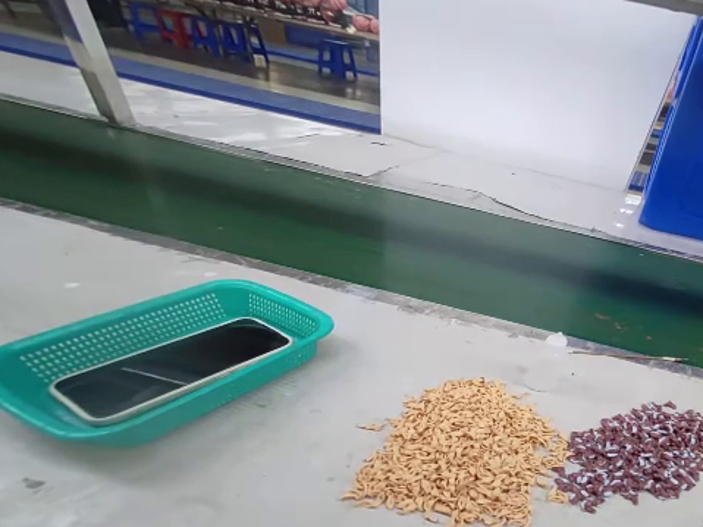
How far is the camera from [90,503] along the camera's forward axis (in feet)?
1.283

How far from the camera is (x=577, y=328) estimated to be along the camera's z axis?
1.763ft

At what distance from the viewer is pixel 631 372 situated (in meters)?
0.438

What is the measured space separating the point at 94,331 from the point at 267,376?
0.142 meters

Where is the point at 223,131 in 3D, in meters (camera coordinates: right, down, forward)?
(-0.237, -0.368, 1.285)

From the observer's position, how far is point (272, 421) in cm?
43.8

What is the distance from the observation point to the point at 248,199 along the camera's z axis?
0.928 meters

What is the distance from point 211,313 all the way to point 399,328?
182 mm

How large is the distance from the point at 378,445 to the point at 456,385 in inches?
3.92

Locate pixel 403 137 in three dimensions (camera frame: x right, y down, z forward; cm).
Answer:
(14.9, -43.5, 135.8)

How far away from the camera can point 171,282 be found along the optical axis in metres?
0.665

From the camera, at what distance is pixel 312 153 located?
1.183 meters

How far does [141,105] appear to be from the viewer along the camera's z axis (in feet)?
4.759

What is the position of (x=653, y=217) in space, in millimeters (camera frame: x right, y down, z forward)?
(594, -143, 845)

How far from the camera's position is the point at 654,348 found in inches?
19.11

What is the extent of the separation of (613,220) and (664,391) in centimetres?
59.6
